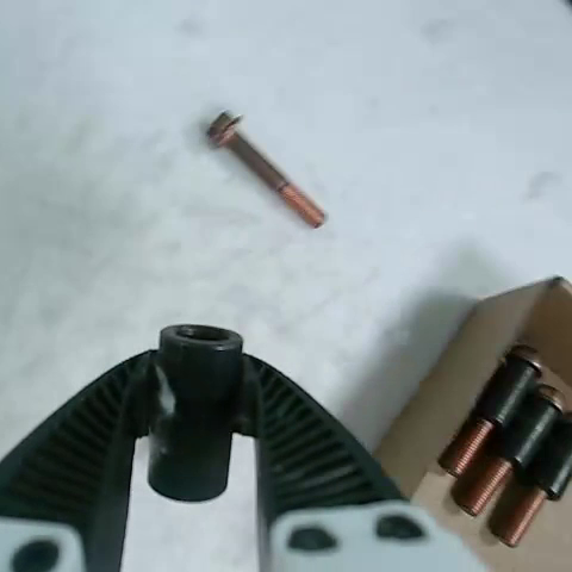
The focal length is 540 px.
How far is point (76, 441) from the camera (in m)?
0.099
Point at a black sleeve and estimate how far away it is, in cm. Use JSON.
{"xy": [194, 406], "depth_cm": 12.2}
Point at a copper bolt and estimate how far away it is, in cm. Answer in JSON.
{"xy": [266, 169], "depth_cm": 25.2}
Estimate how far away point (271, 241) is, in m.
0.255
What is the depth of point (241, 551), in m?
0.222
